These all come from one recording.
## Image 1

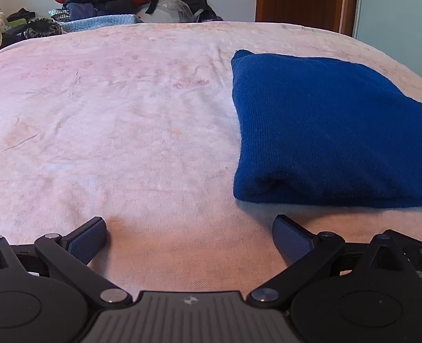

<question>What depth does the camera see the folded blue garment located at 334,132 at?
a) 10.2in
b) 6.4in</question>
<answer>b</answer>
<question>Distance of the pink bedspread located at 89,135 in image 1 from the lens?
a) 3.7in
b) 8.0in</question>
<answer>b</answer>
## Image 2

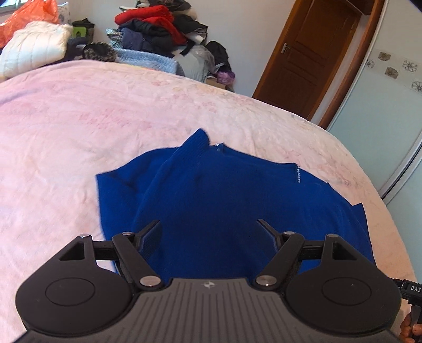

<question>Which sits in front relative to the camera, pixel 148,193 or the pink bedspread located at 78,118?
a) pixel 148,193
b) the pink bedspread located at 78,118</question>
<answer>a</answer>
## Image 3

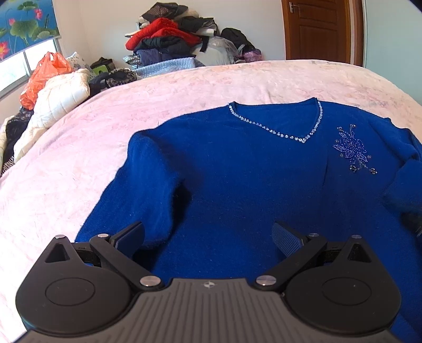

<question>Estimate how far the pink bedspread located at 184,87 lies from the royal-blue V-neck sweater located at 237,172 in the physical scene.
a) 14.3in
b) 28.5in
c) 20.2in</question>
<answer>a</answer>
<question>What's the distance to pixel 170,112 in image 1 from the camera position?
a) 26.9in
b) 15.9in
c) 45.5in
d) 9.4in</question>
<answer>d</answer>
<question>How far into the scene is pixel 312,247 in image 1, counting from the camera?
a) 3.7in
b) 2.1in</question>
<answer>a</answer>
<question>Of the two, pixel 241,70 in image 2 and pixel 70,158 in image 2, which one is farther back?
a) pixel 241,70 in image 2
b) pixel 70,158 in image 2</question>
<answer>a</answer>
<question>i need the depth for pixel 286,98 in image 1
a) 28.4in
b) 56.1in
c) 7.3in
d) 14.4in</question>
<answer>c</answer>
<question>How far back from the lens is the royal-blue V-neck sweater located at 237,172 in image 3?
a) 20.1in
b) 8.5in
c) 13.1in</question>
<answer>b</answer>
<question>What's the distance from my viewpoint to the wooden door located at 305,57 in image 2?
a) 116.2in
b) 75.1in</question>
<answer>b</answer>
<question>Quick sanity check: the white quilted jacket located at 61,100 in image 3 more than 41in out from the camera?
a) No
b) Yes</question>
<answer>a</answer>
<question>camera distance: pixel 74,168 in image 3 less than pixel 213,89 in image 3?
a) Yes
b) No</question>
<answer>a</answer>
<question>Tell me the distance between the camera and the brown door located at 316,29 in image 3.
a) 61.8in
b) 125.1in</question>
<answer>a</answer>
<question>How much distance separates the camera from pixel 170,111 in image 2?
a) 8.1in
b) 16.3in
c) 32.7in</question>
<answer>b</answer>
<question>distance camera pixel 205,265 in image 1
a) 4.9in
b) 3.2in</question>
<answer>a</answer>
